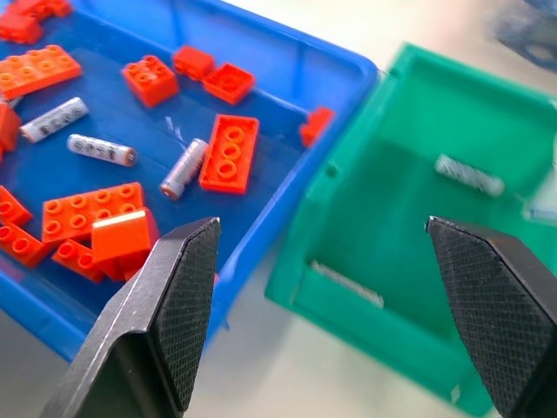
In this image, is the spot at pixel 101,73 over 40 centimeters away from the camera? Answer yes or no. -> No
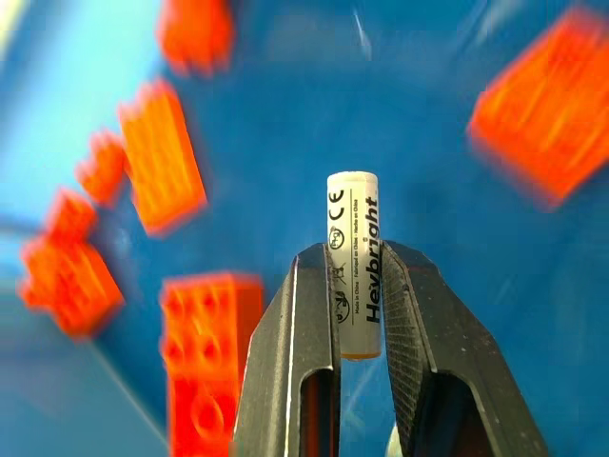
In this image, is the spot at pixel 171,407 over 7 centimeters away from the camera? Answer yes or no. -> Yes
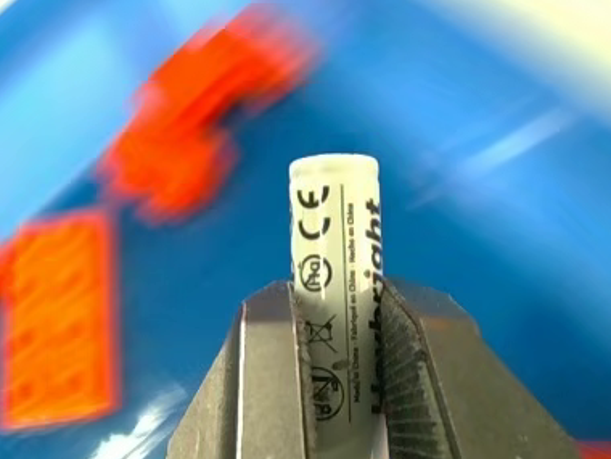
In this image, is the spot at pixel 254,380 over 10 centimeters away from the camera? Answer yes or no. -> No
